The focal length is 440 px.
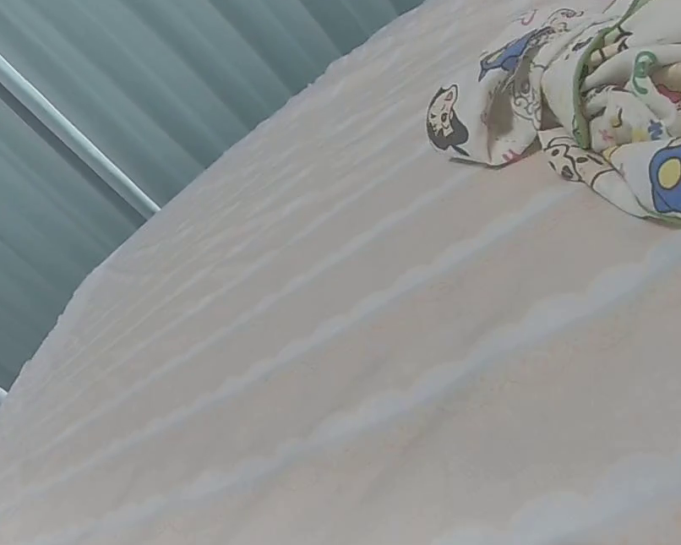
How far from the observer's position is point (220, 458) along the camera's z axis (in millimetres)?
235

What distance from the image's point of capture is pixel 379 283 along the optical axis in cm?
27.1

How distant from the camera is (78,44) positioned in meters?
1.202

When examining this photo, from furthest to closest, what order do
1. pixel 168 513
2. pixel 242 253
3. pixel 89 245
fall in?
pixel 89 245 → pixel 242 253 → pixel 168 513

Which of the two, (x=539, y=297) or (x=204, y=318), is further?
(x=204, y=318)

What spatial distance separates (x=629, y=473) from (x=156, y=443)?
29.6 cm

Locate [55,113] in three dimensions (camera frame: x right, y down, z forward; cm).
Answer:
(-95.5, -58.9, 129.8)

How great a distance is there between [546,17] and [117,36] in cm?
136.6

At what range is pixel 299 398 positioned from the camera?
0.235m

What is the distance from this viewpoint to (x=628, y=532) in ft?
0.341

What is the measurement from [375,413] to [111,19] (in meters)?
1.500

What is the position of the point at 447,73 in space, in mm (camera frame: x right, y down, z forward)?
(123, -223, 483)

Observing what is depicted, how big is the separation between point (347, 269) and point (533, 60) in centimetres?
17.5

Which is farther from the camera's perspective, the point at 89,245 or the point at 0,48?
the point at 89,245

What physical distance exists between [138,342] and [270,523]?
367 mm

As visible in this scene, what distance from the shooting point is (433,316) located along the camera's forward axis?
0.222 meters

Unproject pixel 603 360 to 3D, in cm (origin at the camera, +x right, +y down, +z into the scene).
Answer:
(9.8, 2.9, 15.0)

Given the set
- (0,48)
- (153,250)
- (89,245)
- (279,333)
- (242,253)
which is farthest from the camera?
(89,245)

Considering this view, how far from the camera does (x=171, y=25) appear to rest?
48.22 inches

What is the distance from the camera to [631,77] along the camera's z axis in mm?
184

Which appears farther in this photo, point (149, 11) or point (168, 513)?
point (149, 11)

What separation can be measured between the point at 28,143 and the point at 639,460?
5.927 ft

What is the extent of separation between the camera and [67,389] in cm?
54.7
